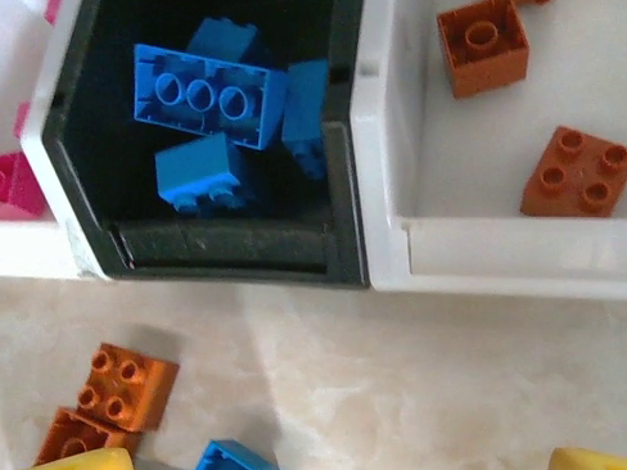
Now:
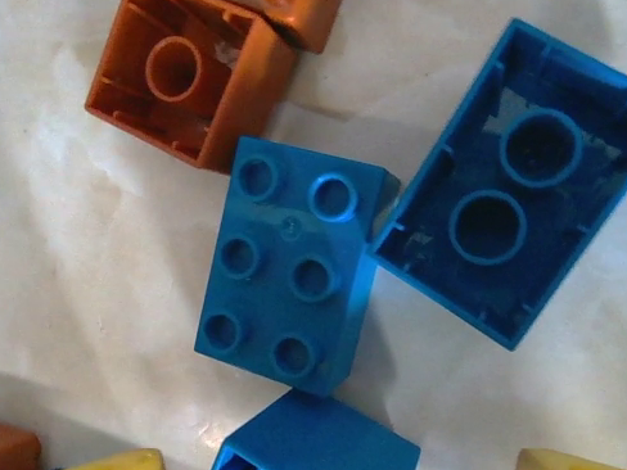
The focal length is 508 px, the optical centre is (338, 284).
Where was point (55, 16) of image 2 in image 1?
[27, 401]
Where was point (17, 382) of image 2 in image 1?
out of view
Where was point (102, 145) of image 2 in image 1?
out of view
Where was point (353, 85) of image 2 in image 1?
[170, 447]
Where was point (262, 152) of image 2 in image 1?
out of view
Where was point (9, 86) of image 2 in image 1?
out of view
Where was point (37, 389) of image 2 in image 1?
out of view
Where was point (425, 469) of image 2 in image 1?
out of view
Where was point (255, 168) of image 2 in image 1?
out of view
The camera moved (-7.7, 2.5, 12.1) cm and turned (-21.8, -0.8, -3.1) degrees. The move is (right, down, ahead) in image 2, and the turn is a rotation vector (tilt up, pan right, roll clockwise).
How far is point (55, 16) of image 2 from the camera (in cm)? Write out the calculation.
Same point in image 1: (27, 401)
Lens distortion: small
With the camera's turn undone = (27, 401) rotated by (21.8, 0.8, 3.1) degrees = (39, 188)
Parallax in y = 188 − 16 = 172 px
Pixels from centre = 188 − 284 = -96 px
Depth = (focal length × move down − pixels from centre × move ahead) ÷ parallax = (508 × 2.5 − (-96) × 12.1) ÷ 172 = (1270 − (-1161.6)) ÷ 172 = 2431.6 ÷ 172 = 14.1 cm
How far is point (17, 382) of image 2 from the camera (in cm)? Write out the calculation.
Same point in image 1: out of view, so can't triangulate
Estimated depth ≈ 15.0 cm
